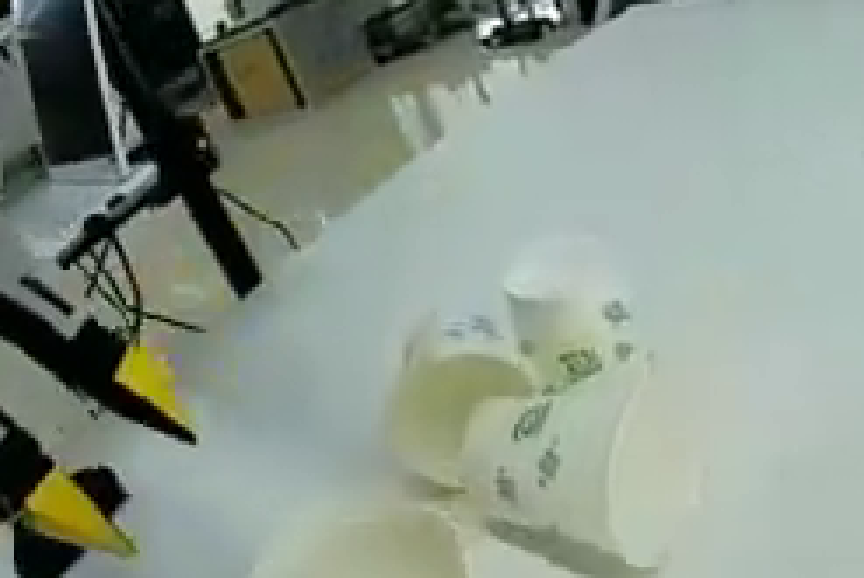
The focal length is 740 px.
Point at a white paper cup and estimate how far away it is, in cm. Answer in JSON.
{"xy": [596, 464], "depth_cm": 26.3}
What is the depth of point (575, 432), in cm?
27.6
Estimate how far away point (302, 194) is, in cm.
328.2
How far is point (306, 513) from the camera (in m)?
0.389
